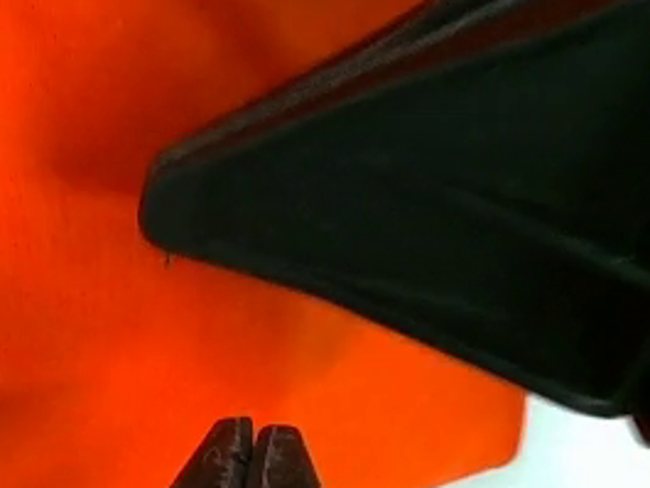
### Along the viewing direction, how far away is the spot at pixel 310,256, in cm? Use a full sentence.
In camera coordinates, the spot at pixel 310,256 has a depth of 15.3 cm.

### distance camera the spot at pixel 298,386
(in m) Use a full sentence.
The distance from the camera to the spot at pixel 298,386 is 0.217 m.

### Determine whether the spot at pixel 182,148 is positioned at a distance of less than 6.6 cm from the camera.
no

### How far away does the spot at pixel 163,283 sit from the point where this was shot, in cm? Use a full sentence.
In this image, the depth of the spot at pixel 163,283 is roughly 18.7 cm.

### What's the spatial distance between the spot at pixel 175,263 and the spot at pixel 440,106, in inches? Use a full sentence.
As the crow flies, the spot at pixel 175,263 to the spot at pixel 440,106 is 2.8 in.

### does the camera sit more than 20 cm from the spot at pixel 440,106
no

